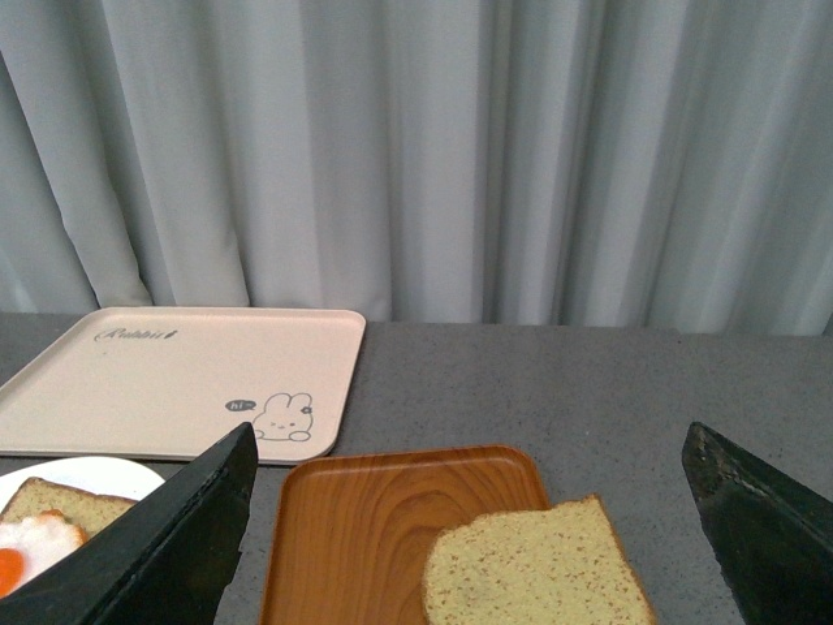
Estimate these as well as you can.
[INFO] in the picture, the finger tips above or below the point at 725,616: above
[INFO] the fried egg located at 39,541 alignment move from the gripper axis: left: 27.6 cm, down: 24.8 cm
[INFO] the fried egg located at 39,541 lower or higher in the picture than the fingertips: lower
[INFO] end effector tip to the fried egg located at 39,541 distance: 40.4 cm
